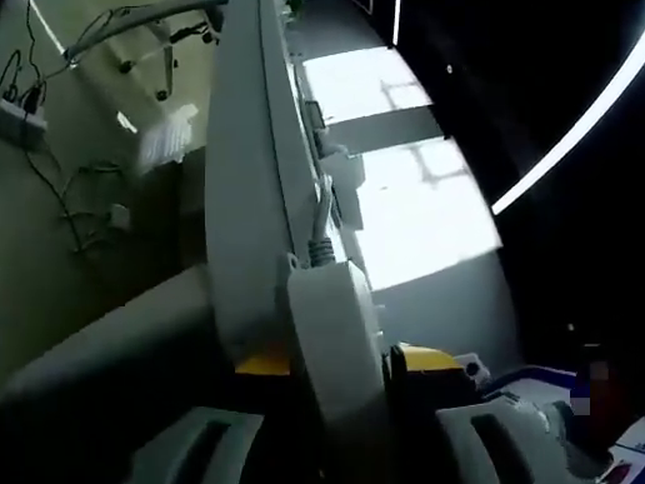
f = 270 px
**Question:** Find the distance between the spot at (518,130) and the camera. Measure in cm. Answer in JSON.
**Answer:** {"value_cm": 193}

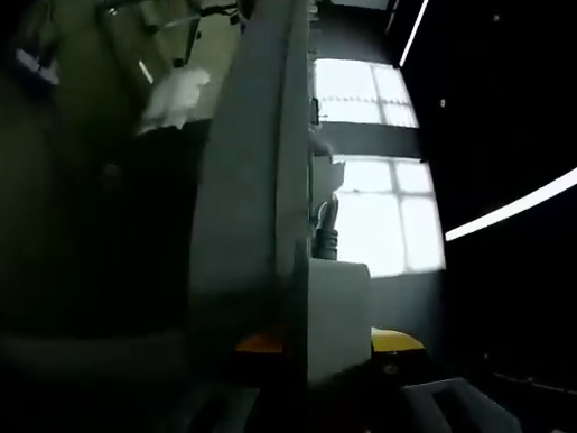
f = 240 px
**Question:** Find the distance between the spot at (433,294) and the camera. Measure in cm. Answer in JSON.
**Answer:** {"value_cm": 250}

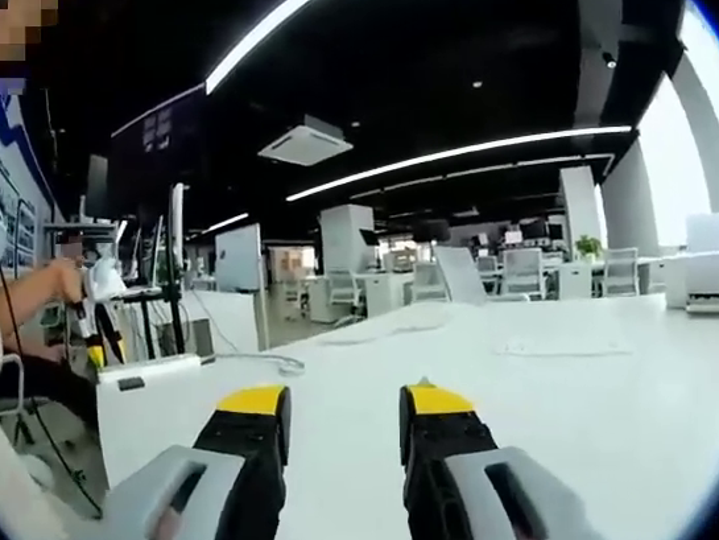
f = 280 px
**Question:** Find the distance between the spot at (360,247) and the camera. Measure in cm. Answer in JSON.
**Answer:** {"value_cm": 490}

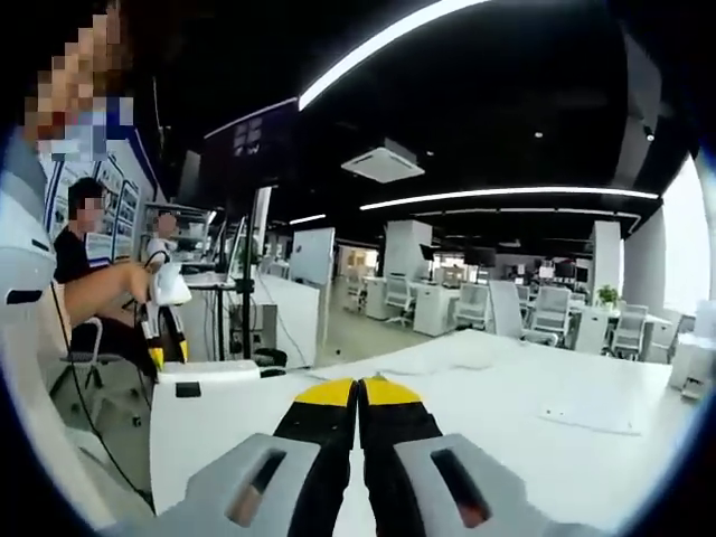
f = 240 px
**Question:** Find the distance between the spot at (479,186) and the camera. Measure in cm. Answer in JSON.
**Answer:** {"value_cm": 368}

